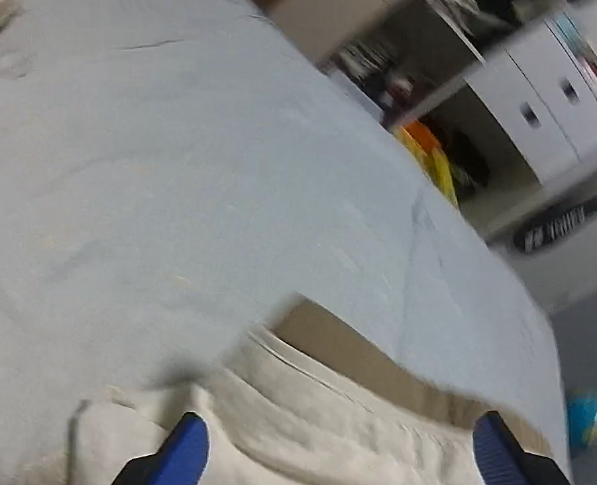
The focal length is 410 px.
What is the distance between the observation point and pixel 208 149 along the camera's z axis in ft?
1.392

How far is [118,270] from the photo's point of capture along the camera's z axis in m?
0.274

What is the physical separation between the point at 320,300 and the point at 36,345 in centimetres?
27.5

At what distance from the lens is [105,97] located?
36.1cm

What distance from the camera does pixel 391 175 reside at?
2.431 ft

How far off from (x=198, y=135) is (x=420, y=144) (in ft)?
4.365

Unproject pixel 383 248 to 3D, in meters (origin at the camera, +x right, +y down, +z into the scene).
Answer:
(0.118, 0.008, 0.561)

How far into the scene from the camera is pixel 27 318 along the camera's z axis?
0.204 metres

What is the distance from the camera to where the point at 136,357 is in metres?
0.244

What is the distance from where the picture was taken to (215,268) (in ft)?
1.123

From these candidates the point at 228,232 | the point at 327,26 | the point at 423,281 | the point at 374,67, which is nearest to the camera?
the point at 228,232

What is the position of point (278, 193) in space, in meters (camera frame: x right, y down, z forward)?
(-0.023, -0.056, 0.465)

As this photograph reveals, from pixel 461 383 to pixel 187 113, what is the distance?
49.1 cm

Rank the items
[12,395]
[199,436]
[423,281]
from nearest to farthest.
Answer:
[199,436], [12,395], [423,281]

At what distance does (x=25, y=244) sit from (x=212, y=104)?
31.0 cm

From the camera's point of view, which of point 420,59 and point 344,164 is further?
point 420,59

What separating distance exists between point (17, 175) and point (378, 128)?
28.78 inches

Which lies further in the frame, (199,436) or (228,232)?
(228,232)

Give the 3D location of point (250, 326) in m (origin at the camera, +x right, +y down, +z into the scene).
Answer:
(-0.040, 0.069, 0.331)

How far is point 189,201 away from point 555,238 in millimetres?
1811

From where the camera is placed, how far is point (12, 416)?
16.5 centimetres

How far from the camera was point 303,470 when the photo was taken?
245mm

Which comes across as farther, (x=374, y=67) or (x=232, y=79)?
(x=374, y=67)
